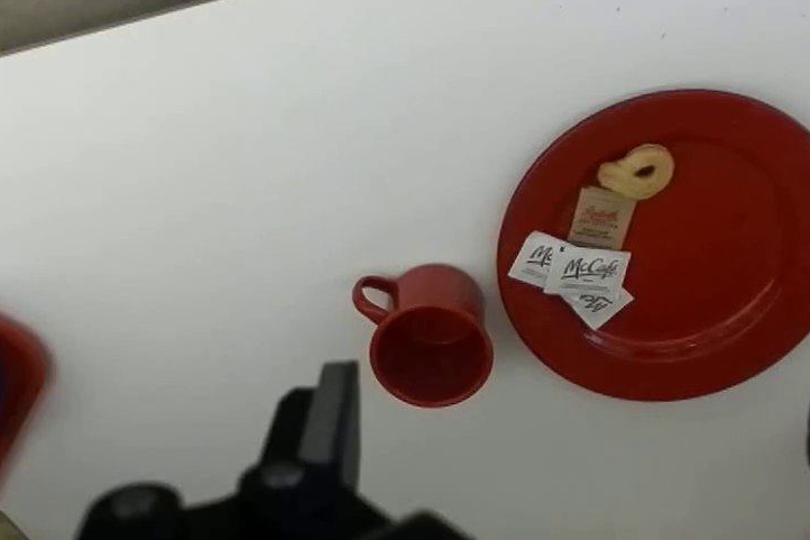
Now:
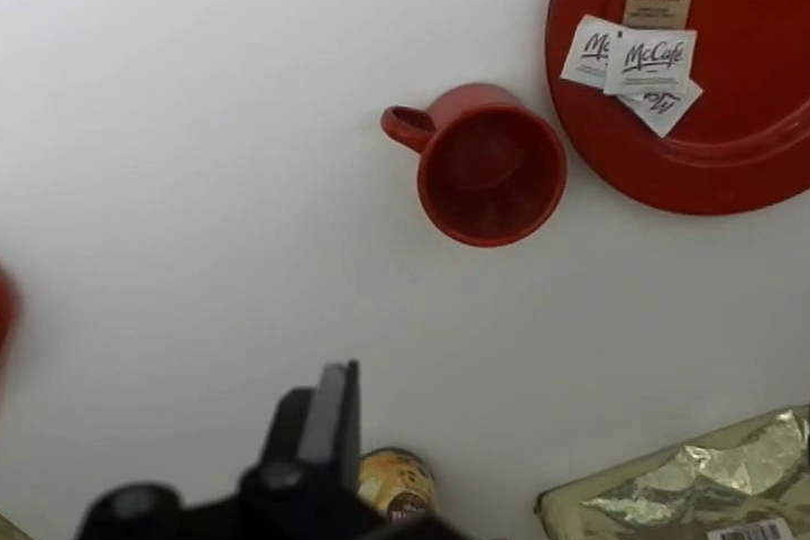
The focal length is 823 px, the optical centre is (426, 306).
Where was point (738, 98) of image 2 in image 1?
[664, 308]
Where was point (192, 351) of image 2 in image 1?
[185, 430]
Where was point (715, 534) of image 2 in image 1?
out of view
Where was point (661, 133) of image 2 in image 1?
[593, 326]
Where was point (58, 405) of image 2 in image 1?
[73, 453]
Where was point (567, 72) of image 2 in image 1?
[513, 272]
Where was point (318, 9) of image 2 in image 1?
[317, 191]
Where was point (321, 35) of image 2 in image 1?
[318, 210]
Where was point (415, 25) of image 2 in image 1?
[395, 214]
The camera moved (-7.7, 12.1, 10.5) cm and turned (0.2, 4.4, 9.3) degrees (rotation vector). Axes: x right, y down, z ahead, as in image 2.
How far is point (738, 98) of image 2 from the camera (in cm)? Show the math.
Same point in image 1: (664, 308)
Lens distortion: small
With the camera's turn undone = (664, 308) rotated by (-0.2, -4.4, -9.3) degrees = (595, 278)
Disparity in y = 278 - 98 = 180 px
Pixels from centre = 278 - 306 = -28 px
Depth = (focal length * move down - pixels from centre * move ahead) / disparity = (823 * 12.1 - (-28) * 10.5) / 180 = (9958.3 - (-294)) / 180 = 10252.3 / 180 = 57.0 cm
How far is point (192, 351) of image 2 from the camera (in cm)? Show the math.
Same point in image 1: (185, 430)
Lens distortion: small
With the camera's turn undone = (185, 430) rotated by (-0.2, -4.4, -9.3) degrees = (139, 480)
Disparity in y = 480 - 351 = 129 px
Pixels from centre = 480 - 306 = 174 px
Depth = (focal length * move down - pixels from centre * move ahead) / disparity = (823 * 12.1 - 174 * 10.5) / 129 = (9958.3 - 1827) / 129 = 8131.3 / 129 = 63.0 cm
